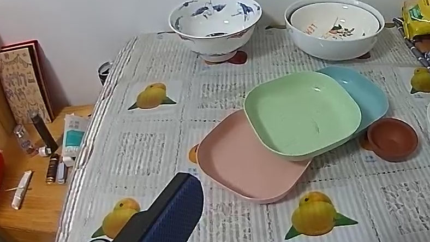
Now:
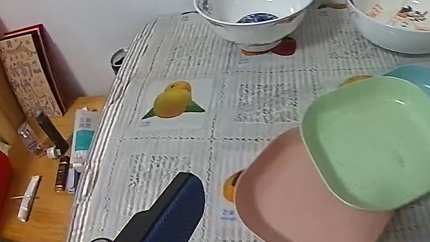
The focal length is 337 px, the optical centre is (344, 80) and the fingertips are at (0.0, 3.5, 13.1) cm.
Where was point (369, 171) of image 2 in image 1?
[292, 134]
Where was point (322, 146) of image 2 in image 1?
[259, 119]
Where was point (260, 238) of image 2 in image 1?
[214, 186]
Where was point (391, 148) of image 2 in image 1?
[310, 119]
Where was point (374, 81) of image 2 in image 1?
[299, 75]
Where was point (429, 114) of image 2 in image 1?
[339, 96]
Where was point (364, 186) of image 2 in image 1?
[289, 144]
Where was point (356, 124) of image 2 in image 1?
[285, 104]
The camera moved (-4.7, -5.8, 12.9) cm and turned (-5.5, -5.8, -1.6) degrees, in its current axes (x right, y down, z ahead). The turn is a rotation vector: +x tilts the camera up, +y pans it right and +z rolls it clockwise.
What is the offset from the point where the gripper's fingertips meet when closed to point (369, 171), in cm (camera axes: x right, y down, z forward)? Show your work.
Match in image 1: (292, 134)
Lens distortion: small
Corrected for the turn = (292, 134) rotated by (5.5, 5.8, 1.6) degrees = (326, 100)
Parallax in y = 100 - 171 = -71 px
Pixels from centre = 100 - 80 = 20 px
Depth = (focal length × move down - pixels from centre × move ahead) / parallax = (337 × (-5.8) - 20 × 12.9) / (-71) = (-1954.6 - 258) / (-71) = -2212.6 / (-71) = 31.2 cm
Right of the camera ≈ 2.4 cm
Down from the camera ≈ 8.6 cm
From the fingertips = (right, down, depth) - fingertips = (2.4, 8.6, 31.2) - (0.0, 3.5, 13.1) = (2.4, 5.1, 18.1) cm
Between the fingers? no
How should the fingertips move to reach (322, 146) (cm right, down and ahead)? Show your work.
Match in image 1: (259, 119)
Lens distortion: small
Corrected for the turn = (259, 119) rotated by (5.5, 5.8, 1.6) degrees = (294, 84)
Parallax in y = 84 - 146 = -62 px
Pixels from centre = 84 - 80 = 4 px
Depth = (focal length × move down - pixels from centre × move ahead) / parallax = (337 × (-5.8) - 4 × 12.9) / (-62) = (-1954.6 - 51.6) / (-62) = -2006.2 / (-62) = 32.4 cm
Right of the camera = (x - centre x) × depth / focal length = (322 - 344) × 32.4 / 337 = -2.1 cm
Down from the camera = (y - centre y) × depth / focal length = (146 - 80) × 32.4 / 337 = 6.3 cm
From the fingertips = (right, down, depth) - fingertips = (-2.1, 6.3, 32.4) - (0.0, 3.5, 13.1) = (-2.1, 2.8, 19.3) cm
Between the fingers? no
